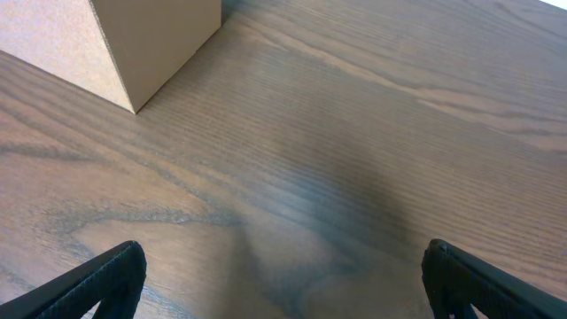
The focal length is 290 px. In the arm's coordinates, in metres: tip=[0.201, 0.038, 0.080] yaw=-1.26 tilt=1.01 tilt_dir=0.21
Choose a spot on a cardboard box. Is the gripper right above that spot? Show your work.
Cardboard box: at (112, 44)
Spot straight below the gripper: (255, 299)
Error right in the image ≈ -0.101 m
Error up in the image ≈ 0.128 m
Image right, in the arm's axes = (cos(yaw), sin(yaw)) = (cos(-1.26), sin(-1.26)) = (0.306, -0.952)
Image up, in the arm's axes = (-sin(yaw), cos(yaw)) = (0.952, 0.306)
Move = error right * image right + error up * image up = -0.101 * (0.306, -0.952) + 0.128 * (0.952, 0.306) = (0.091, 0.135) m
Goal = tip + move = (0.201, 0.038) + (0.091, 0.135) = (0.292, 0.173) m
Length of the move = sqrt(0.091^2 + 0.135^2) = 0.163 m
Lined up (within 0.02 m)? 0.163 >= 0.02, so no
